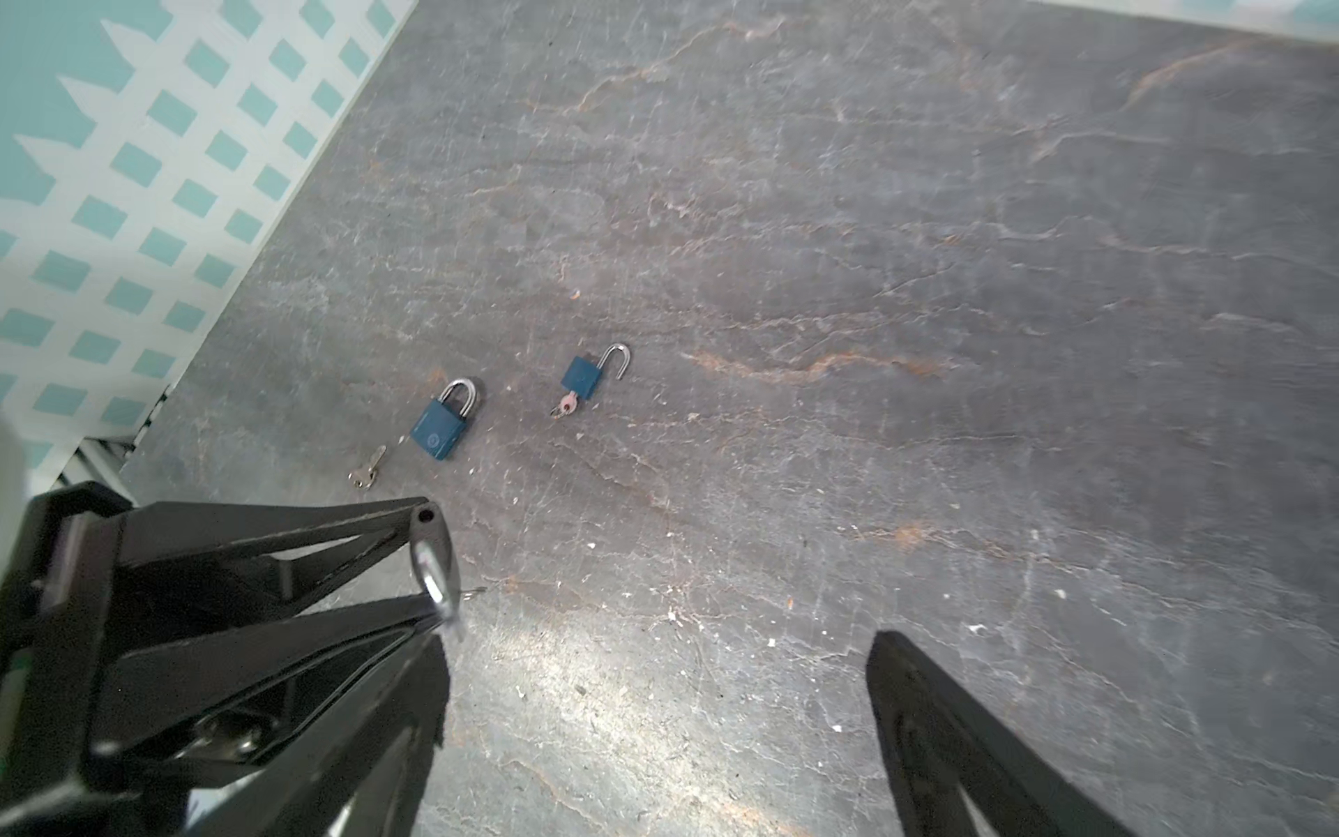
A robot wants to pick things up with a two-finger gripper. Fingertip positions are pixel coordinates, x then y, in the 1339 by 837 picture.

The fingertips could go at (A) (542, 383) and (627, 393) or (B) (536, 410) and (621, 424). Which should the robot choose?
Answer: A

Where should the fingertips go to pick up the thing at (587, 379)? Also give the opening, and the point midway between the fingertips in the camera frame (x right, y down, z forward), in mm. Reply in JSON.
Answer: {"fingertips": [[567, 360], [607, 398]], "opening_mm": 48, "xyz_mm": [-56, -16, 367]}

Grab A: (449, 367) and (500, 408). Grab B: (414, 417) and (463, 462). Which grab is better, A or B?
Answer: B

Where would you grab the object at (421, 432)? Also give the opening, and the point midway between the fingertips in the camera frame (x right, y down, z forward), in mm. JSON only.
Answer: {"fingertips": [[416, 414], [465, 460]], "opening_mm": 67, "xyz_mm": [-181, 27, 390]}

